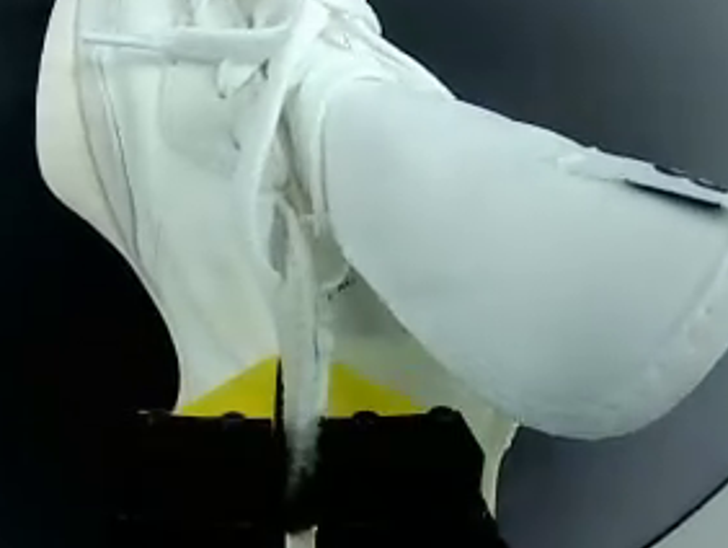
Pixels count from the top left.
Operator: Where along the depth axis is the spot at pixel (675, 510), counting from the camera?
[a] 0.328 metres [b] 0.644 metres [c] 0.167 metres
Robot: a
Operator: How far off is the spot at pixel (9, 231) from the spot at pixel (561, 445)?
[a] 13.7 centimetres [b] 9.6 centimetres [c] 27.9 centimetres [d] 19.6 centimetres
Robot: c
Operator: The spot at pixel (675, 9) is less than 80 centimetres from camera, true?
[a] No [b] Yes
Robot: b
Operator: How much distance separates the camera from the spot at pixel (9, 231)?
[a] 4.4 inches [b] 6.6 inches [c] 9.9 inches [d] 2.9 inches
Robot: b
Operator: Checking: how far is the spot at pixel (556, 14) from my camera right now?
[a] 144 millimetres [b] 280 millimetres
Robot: b
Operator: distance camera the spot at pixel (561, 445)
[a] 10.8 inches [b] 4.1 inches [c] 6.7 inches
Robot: a
